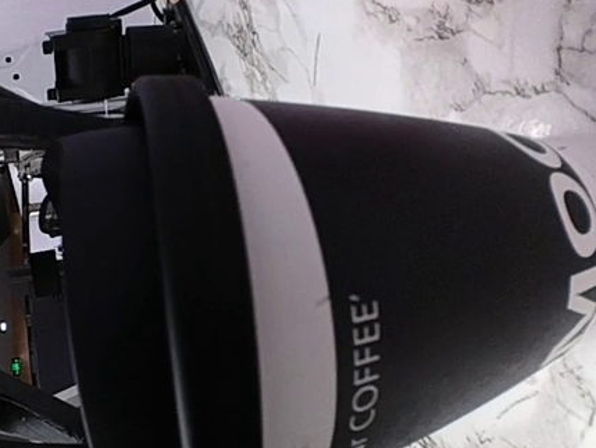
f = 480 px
Q1. Find the depth of point (378, 309).
A1. 2.4 in.

Q2. distance from camera to point (442, 188)?
A2. 2.8 in.

Q3. depth from camera for point (328, 71)
A3. 9.2 in.

